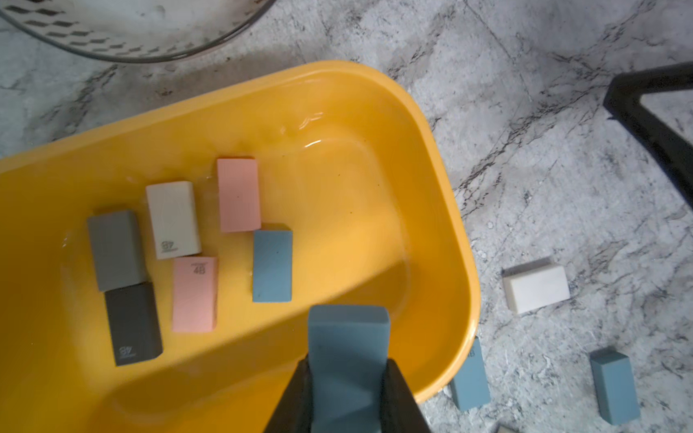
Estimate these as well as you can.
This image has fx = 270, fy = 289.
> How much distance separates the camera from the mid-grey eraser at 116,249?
The mid-grey eraser at 116,249 lies at roughly 0.164m from the camera.
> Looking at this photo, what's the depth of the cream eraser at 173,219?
The camera sees the cream eraser at 173,219 at a depth of 0.167m.
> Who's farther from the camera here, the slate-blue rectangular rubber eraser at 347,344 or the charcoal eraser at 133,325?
For the slate-blue rectangular rubber eraser at 347,344 versus the charcoal eraser at 133,325, the deeper object is the charcoal eraser.
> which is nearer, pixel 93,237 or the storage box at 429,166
Looking at pixel 93,237 and the storage box at 429,166, the camera sits closer to the storage box at 429,166.
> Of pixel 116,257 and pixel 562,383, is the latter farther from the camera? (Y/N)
Y
